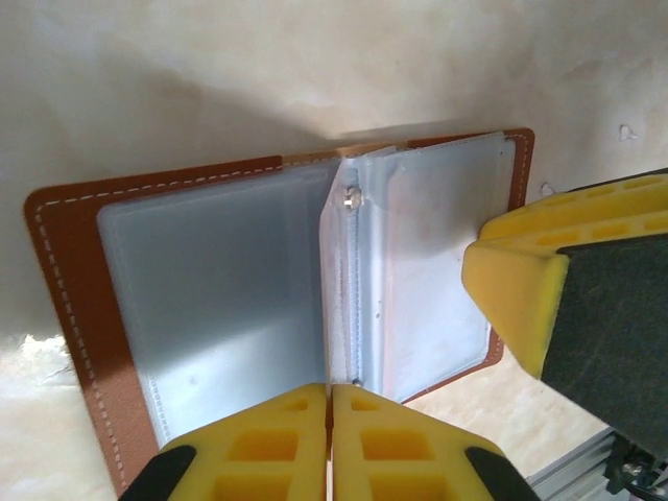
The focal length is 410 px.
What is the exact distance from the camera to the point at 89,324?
0.331 feet

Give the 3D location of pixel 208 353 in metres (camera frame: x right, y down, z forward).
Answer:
(-0.034, 0.028, 0.118)

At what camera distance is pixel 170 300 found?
108 millimetres

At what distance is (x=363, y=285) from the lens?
0.13 m

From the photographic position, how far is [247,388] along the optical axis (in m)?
0.13

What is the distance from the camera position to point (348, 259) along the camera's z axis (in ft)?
0.42

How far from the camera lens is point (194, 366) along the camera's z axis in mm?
117

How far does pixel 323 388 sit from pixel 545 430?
0.751 ft

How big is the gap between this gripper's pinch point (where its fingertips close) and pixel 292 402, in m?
0.02

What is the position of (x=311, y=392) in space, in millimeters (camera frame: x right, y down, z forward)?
(-3, 28, 83)

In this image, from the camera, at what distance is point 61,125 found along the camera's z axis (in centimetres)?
8.7

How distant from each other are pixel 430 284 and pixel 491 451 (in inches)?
3.43

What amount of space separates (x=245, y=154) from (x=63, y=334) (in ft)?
0.21

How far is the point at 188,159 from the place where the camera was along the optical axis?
0.10 meters

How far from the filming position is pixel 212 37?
3.73 inches

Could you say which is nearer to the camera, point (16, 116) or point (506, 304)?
point (16, 116)

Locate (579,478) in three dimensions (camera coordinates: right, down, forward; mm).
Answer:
(192, 171, 309)

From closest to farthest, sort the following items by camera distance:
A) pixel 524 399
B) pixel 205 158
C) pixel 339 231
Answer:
pixel 205 158, pixel 339 231, pixel 524 399

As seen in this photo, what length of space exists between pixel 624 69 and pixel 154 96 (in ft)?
0.60

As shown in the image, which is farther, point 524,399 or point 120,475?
point 524,399

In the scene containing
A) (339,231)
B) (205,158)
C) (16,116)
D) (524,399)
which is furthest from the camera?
(524,399)

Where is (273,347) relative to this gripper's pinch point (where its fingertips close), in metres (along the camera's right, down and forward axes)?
(-0.017, -0.005, 0.034)

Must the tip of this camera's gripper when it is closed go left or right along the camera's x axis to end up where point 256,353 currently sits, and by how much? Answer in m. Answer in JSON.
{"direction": "left", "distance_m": 0.022}

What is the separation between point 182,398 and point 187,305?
3.0 cm

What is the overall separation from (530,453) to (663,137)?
0.19 meters

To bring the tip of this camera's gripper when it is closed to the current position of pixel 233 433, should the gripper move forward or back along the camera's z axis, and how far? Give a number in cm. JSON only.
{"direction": "back", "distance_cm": 2.6}

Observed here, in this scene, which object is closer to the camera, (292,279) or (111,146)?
(111,146)
